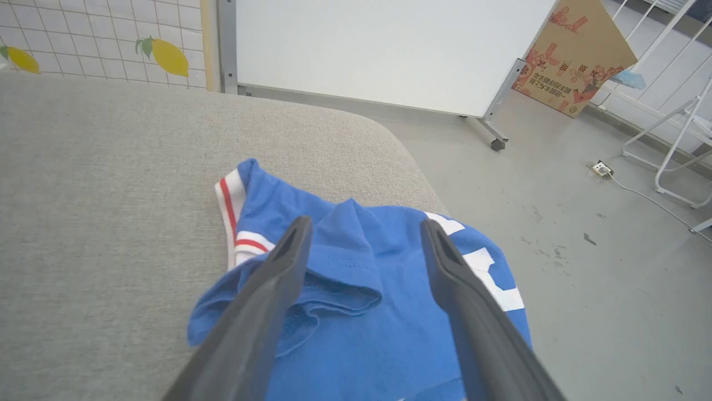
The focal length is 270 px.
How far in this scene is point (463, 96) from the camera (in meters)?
1.125

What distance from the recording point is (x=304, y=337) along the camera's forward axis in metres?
0.131

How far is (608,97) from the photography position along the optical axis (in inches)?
83.78

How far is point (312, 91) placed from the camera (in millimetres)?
963

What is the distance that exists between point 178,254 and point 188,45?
0.672 meters

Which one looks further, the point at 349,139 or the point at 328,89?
the point at 328,89

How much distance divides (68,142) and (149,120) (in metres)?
0.066

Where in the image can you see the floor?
[584, 251]

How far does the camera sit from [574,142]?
1.619m

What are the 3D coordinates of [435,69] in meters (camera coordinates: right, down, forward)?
(0.301, -0.481, 1.009)

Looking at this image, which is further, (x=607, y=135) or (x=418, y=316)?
(x=607, y=135)

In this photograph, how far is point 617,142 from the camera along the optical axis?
76.10 inches

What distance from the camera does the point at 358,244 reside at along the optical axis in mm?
162

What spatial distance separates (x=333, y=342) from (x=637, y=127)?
3073 millimetres

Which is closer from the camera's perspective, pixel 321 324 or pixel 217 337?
pixel 217 337

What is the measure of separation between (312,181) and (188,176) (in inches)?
4.14

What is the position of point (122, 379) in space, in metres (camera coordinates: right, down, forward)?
(-0.116, 0.089, 0.130)

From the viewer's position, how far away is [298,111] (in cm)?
35.9
